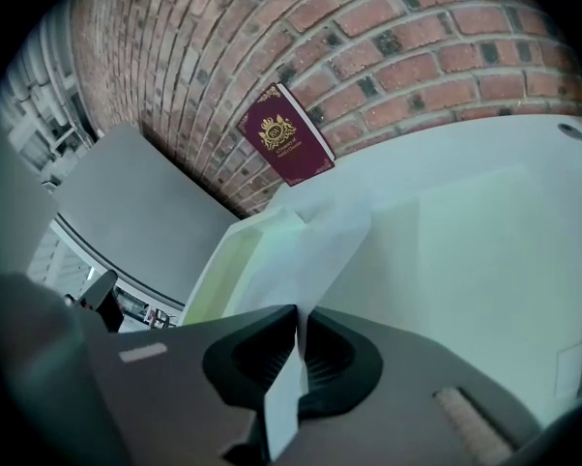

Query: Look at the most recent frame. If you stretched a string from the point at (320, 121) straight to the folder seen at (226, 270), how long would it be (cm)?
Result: 39.0 cm.
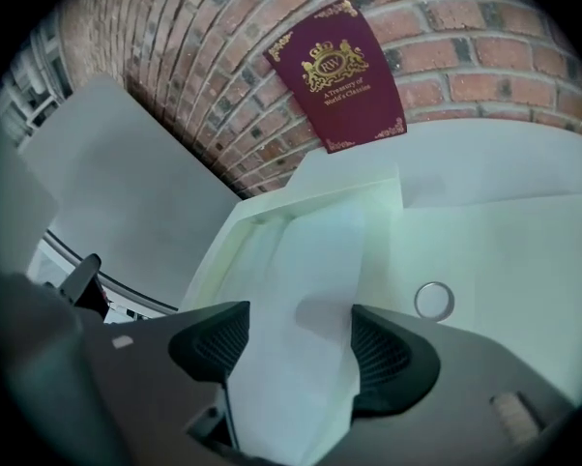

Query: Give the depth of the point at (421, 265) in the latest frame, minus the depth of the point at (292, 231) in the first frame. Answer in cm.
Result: -18.3 cm.
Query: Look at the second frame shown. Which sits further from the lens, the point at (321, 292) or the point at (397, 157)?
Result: The point at (397, 157).
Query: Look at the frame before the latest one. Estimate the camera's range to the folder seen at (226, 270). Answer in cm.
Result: 30.9 cm.
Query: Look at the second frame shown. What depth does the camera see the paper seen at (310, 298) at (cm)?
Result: 12.6 cm.
